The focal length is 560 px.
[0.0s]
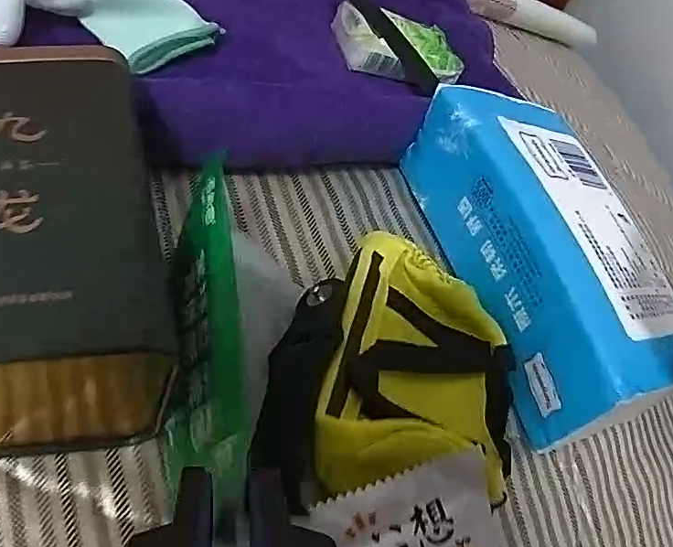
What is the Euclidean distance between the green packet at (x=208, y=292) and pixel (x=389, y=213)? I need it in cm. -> Measured in 3D, the distance from the green packet at (x=208, y=292) to pixel (x=389, y=213) is 14.1 centimetres.
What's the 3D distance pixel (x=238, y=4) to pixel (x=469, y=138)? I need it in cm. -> A straight line from pixel (x=238, y=4) to pixel (x=469, y=138) would be 18.9 centimetres long.
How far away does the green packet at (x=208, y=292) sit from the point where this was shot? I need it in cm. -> The scene depth at the green packet at (x=208, y=292) is 14.3 centimetres.
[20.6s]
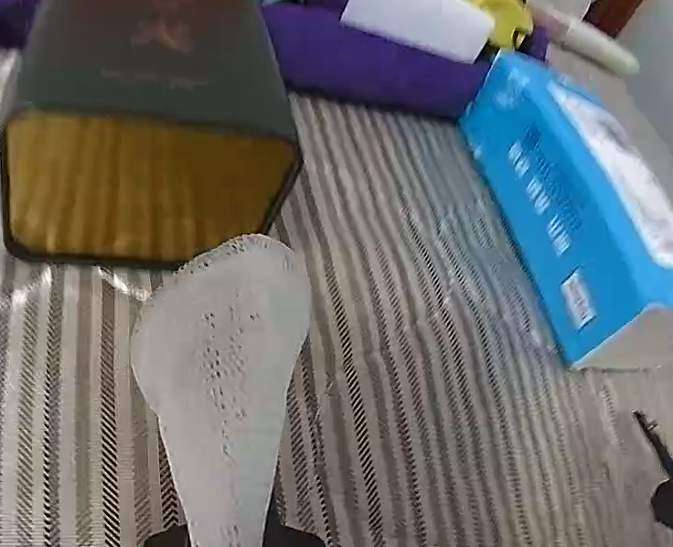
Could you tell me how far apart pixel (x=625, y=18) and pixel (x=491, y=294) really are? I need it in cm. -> Taking depth into account, pixel (x=625, y=18) and pixel (x=491, y=294) are 73.0 centimetres apart.
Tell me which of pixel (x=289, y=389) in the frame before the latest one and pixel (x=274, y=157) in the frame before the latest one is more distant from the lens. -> Between pixel (x=289, y=389) in the frame before the latest one and pixel (x=274, y=157) in the frame before the latest one, the greater distance from the camera belongs to pixel (x=274, y=157) in the frame before the latest one.
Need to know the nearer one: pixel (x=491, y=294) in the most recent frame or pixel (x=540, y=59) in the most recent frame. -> Looking at pixel (x=491, y=294) in the most recent frame and pixel (x=540, y=59) in the most recent frame, what sits nearer the lens is pixel (x=491, y=294) in the most recent frame.
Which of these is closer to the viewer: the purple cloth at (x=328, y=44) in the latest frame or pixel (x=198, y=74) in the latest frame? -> Of the purple cloth at (x=328, y=44) in the latest frame and pixel (x=198, y=74) in the latest frame, nearest the camera position is pixel (x=198, y=74) in the latest frame.
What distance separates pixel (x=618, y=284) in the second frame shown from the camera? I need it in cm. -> From where the picture was taken, pixel (x=618, y=284) in the second frame shown is about 20.9 centimetres away.
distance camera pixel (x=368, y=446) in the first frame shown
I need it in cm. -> Looking through the camera, pixel (x=368, y=446) in the first frame shown is about 15.5 centimetres away.
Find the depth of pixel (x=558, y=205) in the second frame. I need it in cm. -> From the lens, pixel (x=558, y=205) in the second frame is about 24.2 centimetres away.
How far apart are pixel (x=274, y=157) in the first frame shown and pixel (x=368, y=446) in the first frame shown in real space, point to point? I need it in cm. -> Taking depth into account, pixel (x=274, y=157) in the first frame shown and pixel (x=368, y=446) in the first frame shown are 13.6 centimetres apart.
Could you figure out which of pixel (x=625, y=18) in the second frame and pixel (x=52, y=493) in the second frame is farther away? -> In terms of distance to the camera, between pixel (x=625, y=18) in the second frame and pixel (x=52, y=493) in the second frame the larger belongs to pixel (x=625, y=18) in the second frame.
